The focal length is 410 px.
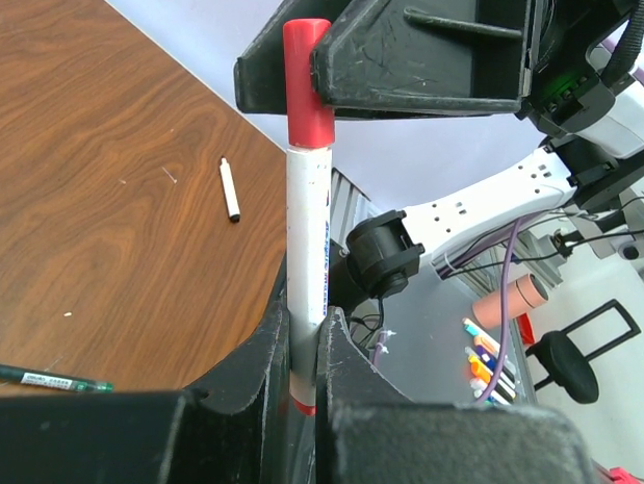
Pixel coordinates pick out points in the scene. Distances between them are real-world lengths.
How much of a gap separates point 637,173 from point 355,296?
0.34 metres

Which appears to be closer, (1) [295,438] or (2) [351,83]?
(2) [351,83]

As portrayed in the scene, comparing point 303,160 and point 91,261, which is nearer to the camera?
point 303,160

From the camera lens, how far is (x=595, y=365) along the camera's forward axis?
2057 mm

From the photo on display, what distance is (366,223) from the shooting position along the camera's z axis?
47.2 cm

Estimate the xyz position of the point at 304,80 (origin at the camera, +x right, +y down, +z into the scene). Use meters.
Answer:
(-0.004, -0.038, 0.097)

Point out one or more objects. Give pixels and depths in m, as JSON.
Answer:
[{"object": "red cap", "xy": [309, 83], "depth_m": 0.097}, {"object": "pen", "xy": [309, 254], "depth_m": 0.117}]

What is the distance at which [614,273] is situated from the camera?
2316 millimetres

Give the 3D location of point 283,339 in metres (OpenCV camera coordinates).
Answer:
(-0.010, 0.027, 0.110)

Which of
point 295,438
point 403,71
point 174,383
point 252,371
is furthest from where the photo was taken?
point 295,438

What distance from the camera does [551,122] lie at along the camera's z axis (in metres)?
0.26

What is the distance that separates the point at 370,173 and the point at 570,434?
2.480ft

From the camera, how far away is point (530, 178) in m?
0.46

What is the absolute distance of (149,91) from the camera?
1.800 ft

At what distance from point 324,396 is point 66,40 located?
0.59 meters

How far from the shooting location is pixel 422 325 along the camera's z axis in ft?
2.23

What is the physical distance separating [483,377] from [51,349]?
2.079 ft

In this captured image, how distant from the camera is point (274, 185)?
62.2cm
